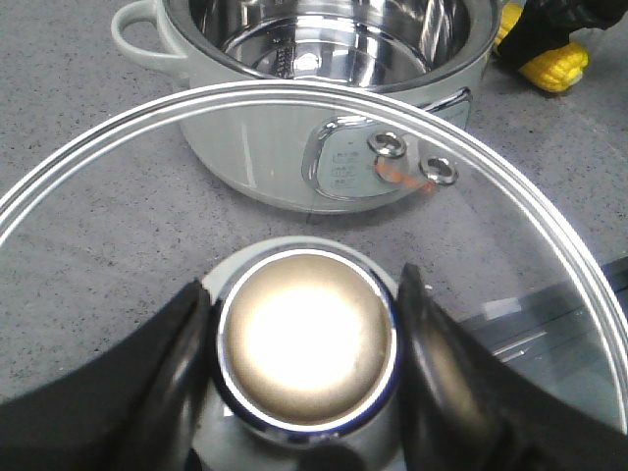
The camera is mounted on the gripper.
Q1. The spot at pixel [531, 245] — depth?
A: 75.9 cm
B: 38.8 cm
A1. B

Q2. what is distance of the spot at pixel [214, 188] to the camera
A: 8.5 cm
B: 39.8 cm
C: 23.8 cm
D: 14.2 cm
A2. B

Q3. How far does the camera sit from the spot at pixel [359, 132]?
A: 48.0 cm
B: 17.8 cm
C: 78.7 cm
D: 29.3 cm
A3. D

Q4. I'm trying to tell which is farther from the camera, the spot at pixel [173, 431] or the spot at pixel [451, 251].
A: the spot at pixel [451, 251]
B: the spot at pixel [173, 431]
A4. A

Q5. What's the distance to the spot at pixel [108, 244] from the camera position?
A: 18.0 cm
B: 9.0 cm
C: 35.9 cm
A5. C

Q6. Guess how far the spot at pixel [610, 208] is from the lens.
A: 66.9 cm
B: 41.3 cm
A6. B

